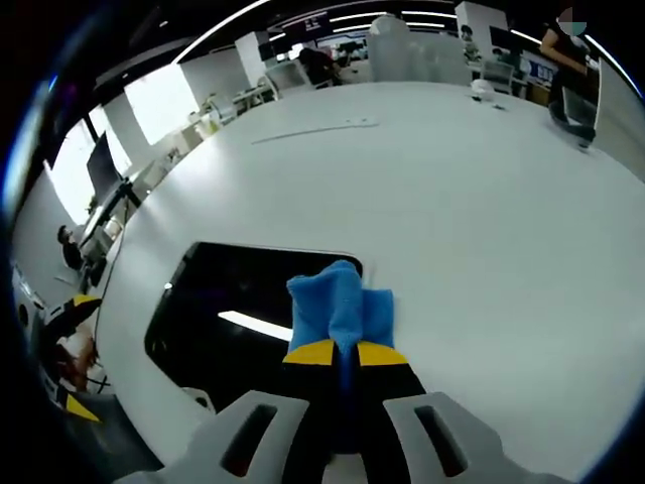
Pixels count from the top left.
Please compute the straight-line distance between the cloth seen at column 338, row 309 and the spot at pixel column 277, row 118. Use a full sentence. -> The segment joining the cloth seen at column 338, row 309 and the spot at pixel column 277, row 118 has a length of 26 inches.
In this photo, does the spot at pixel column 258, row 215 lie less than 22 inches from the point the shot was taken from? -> Yes.
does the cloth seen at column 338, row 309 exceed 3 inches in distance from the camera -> Yes.
